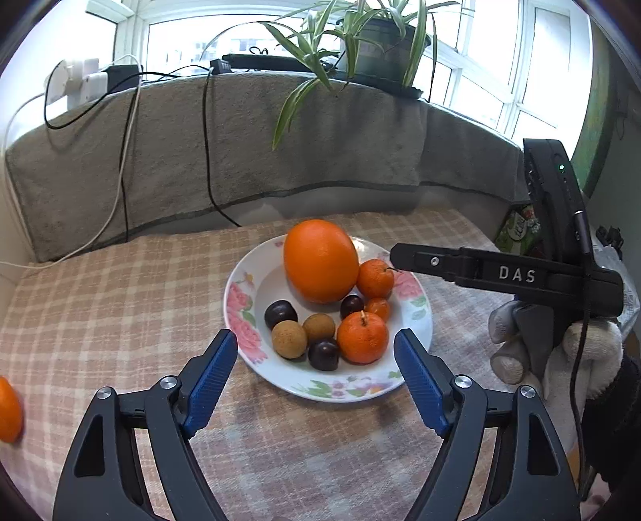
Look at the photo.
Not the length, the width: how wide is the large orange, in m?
0.063 m
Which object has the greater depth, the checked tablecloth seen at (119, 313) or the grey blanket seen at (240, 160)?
the grey blanket
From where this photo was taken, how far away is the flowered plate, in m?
0.182 m
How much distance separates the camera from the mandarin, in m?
0.213 m
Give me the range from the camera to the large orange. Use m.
0.196 m
